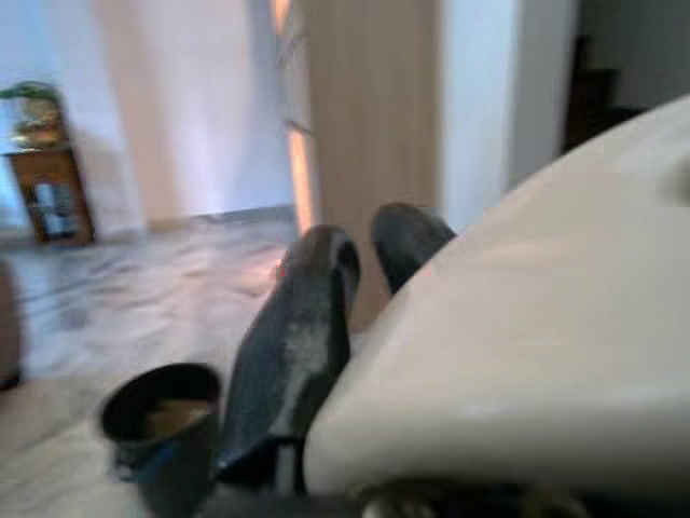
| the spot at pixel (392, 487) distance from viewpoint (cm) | 8 |
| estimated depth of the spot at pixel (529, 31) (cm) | 90 |
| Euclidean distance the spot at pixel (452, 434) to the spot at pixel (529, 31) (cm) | 103 |
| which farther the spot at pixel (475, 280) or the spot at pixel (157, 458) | spot at pixel (157, 458) |
